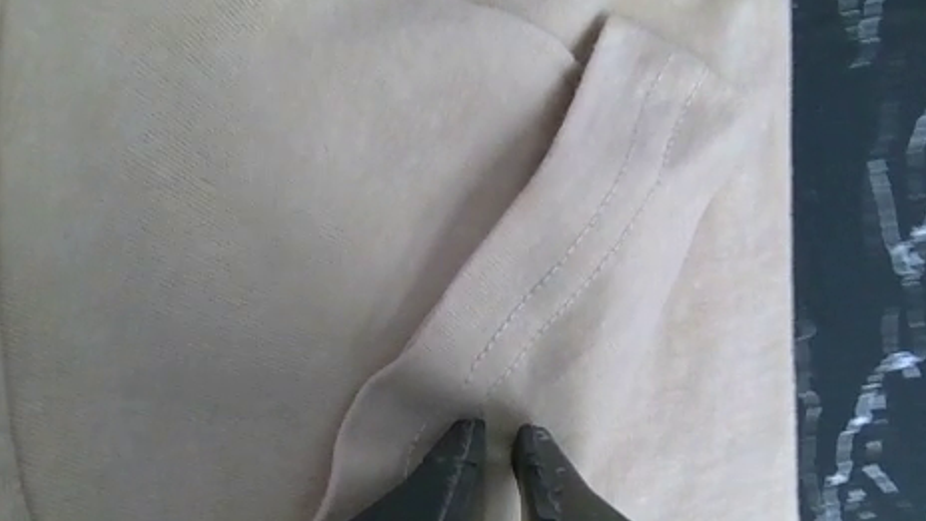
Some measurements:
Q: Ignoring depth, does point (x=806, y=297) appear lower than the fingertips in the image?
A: no
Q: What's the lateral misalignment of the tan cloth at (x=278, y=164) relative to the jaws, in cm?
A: left 3.6
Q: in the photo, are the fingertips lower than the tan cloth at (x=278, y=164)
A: yes
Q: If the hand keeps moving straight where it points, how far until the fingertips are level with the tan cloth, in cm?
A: 2.4
